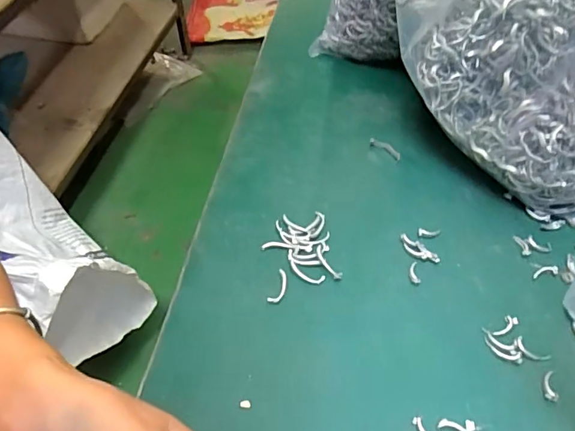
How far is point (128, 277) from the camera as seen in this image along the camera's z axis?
0.909 m

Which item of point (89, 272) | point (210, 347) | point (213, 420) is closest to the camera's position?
point (213, 420)

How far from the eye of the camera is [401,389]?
12.17 inches

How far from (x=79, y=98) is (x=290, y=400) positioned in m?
1.262

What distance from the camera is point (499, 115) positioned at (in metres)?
0.393

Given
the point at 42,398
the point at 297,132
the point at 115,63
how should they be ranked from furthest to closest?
the point at 115,63
the point at 297,132
the point at 42,398

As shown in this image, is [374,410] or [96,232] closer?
[374,410]

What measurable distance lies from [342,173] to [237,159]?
99mm

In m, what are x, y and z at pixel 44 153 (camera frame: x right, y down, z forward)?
(-0.619, -0.158, 1.211)

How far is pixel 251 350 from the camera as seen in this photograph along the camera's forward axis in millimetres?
327

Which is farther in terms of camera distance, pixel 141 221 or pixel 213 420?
pixel 141 221

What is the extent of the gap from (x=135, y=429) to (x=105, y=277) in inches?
30.06

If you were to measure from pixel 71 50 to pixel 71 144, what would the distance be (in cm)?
46.1

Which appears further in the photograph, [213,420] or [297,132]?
[297,132]

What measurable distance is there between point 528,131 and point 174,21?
5.230 feet

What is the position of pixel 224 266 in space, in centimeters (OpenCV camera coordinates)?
(-4.9, 3.9, 36.7)

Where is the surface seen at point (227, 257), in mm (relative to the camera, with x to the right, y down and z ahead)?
(-47, 33, 373)

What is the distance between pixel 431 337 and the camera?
0.334 metres

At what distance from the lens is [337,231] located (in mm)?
392

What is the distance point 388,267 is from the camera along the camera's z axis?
0.372 m

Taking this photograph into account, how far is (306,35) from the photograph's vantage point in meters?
0.577

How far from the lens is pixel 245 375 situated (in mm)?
315

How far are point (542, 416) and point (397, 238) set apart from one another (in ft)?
0.514
